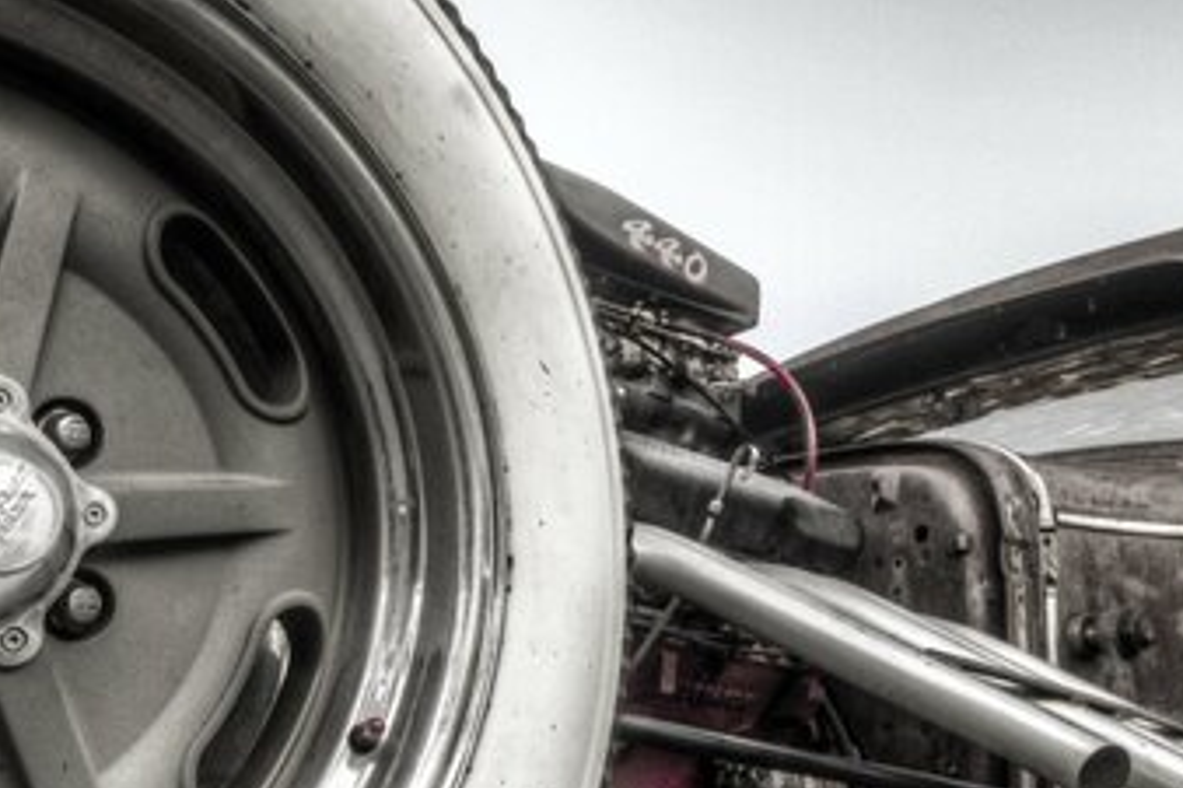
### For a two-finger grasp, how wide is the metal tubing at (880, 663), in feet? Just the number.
0.2

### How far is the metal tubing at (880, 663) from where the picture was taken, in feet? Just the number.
5.4

